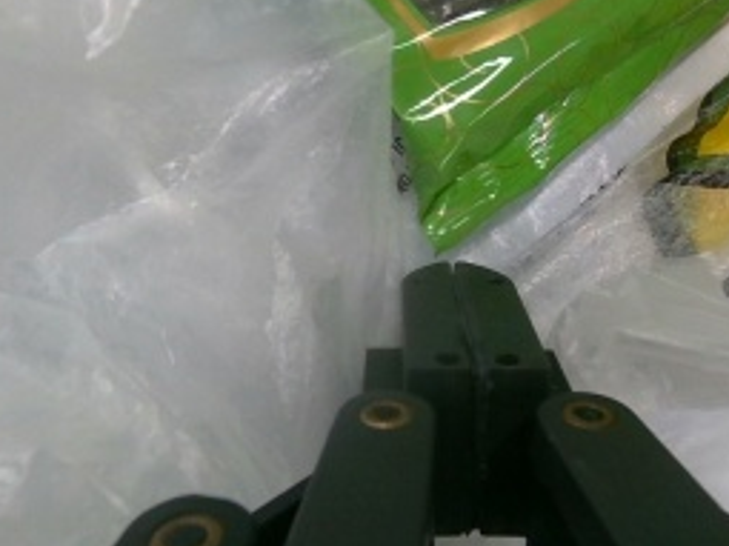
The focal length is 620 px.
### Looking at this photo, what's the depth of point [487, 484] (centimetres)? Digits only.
7.7

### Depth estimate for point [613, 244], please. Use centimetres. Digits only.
11.3

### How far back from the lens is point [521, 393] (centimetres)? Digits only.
7.4

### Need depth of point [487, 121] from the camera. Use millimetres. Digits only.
99

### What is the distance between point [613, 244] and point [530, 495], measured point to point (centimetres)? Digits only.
5.6

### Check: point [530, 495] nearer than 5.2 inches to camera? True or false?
true

